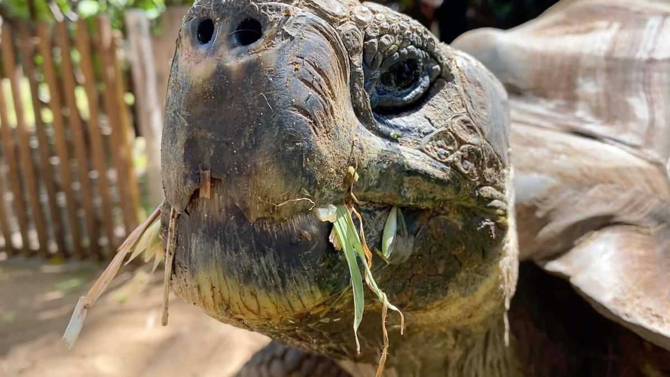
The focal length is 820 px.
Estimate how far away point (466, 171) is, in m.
1.16
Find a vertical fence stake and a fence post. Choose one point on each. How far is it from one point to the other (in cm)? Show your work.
Vertical fence stake: at (77, 134), depth ≈ 371.5 cm
Fence post: at (96, 132), depth ≈ 366.5 cm
Difference across the image ≈ 10.2 cm
Depth difference = 371.5 − 366.5 = 5.0 cm
Straight-line distance = √(difference across the image² + depth difference²) = √(10.2² + 5.0²) = 11.4 cm
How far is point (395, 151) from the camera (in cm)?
106.3
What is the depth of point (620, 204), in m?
1.44
